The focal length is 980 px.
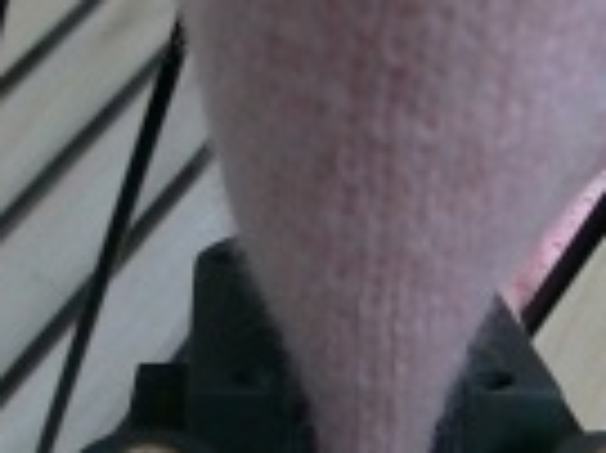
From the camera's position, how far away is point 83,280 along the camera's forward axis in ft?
0.873

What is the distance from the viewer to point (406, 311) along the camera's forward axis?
2.92 inches

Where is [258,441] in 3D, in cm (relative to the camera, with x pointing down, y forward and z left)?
(1.8, 8.0, 0.4)

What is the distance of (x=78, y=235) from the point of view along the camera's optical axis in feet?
0.896

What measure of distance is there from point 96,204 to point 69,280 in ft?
0.084

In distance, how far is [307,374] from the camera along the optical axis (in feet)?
0.269

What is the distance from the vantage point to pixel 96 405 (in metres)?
0.248

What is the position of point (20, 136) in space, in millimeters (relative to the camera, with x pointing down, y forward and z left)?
(-27, 288, 85)

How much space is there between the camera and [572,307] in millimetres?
282

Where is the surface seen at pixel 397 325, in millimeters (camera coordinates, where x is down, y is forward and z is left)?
(8, 75, -7)

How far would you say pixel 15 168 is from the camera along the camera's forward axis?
282 mm

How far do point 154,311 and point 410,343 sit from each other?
0.195 m

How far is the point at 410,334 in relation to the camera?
75mm

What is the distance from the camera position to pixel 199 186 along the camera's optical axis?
286 mm
